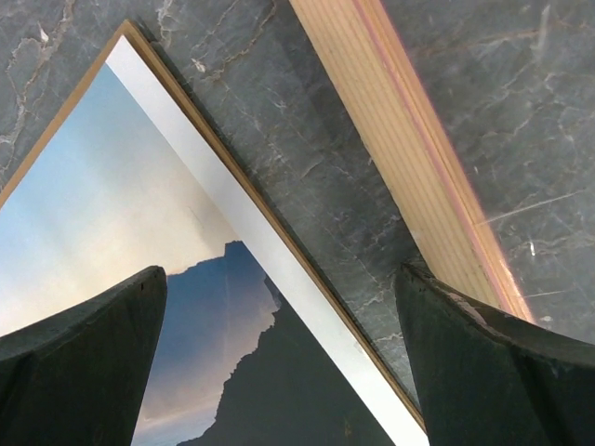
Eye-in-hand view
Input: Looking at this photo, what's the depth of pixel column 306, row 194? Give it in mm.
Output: It's roughly 155 mm from the lens.
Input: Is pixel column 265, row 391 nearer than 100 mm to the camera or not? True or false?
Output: False.
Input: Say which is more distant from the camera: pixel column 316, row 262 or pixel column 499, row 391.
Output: Pixel column 316, row 262 is more distant.
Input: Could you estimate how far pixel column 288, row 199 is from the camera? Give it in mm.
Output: Maybe 158 mm.
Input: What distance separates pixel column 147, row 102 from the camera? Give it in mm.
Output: Somewhere near 162 mm.
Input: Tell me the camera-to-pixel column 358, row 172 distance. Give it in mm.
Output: Roughly 144 mm from the viewpoint.
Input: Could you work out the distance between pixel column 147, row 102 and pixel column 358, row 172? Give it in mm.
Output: Just about 90 mm.
